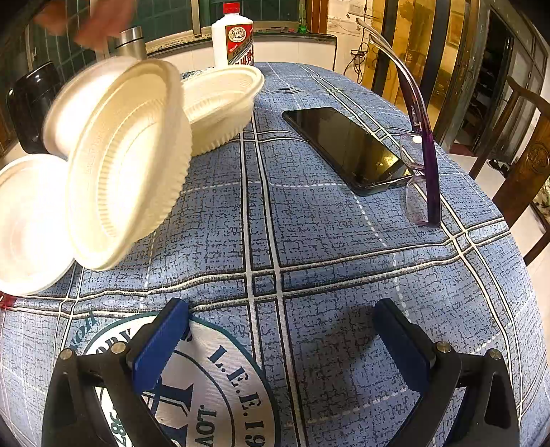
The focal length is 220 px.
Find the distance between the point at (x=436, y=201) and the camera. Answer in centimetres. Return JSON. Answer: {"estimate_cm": 12.9}
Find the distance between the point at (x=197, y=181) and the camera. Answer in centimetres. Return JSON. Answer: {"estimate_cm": 16.6}
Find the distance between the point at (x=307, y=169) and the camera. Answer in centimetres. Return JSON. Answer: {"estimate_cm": 17.7}
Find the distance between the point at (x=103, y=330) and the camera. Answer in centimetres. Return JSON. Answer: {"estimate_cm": 9.3}
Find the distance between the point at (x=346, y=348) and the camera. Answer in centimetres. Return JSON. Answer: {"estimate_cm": 9.2}
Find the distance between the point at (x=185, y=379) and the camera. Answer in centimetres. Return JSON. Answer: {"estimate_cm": 8.1}
